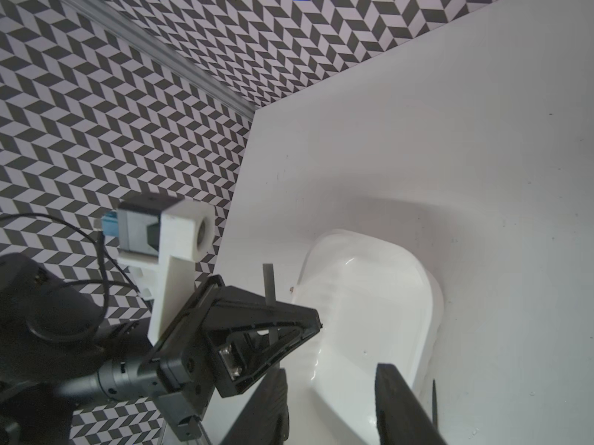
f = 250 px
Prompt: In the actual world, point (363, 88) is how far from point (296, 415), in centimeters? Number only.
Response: 43.8

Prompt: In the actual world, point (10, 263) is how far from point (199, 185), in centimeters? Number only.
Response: 52.7

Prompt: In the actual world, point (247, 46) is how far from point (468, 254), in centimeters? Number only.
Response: 51.4

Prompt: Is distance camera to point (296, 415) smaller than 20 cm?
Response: no

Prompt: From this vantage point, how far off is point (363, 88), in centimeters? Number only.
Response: 39.9

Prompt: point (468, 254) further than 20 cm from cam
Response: yes

